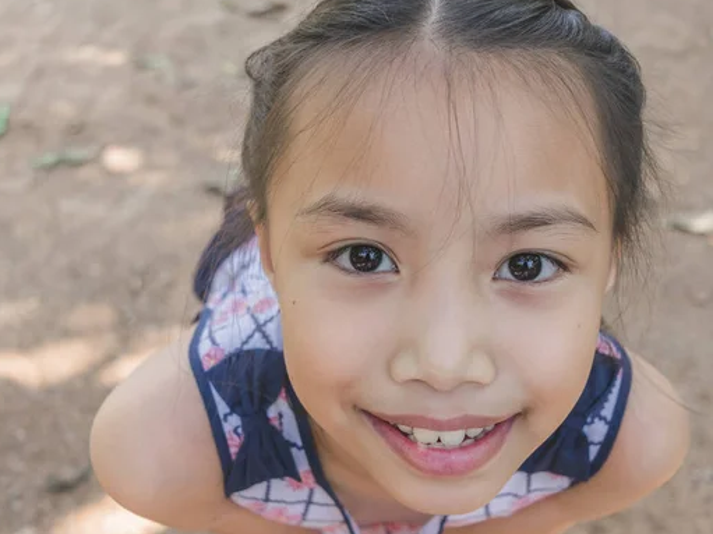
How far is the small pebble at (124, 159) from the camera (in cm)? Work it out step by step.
Opposite edges: (100, 158), (143, 161)
True size: about 3.8 cm
Size in pixels = sqrt((143 - 100)^2 + (161 - 158)^2) = 43 px
Focal length: about 1000 px
Depth = focal length * true size / size in pixels = 1000 * 3.8 / 43 = 88.4 cm
